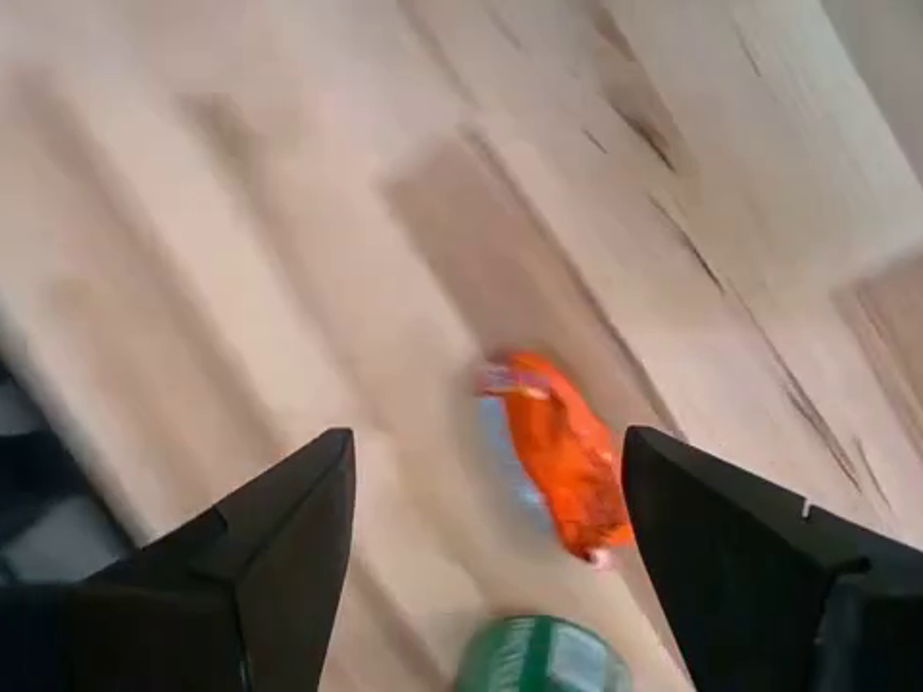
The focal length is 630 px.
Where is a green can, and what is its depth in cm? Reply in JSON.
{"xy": [531, 654], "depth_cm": 21.7}
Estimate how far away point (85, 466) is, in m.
0.29
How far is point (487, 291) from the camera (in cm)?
21.1
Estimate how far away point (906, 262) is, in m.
0.17
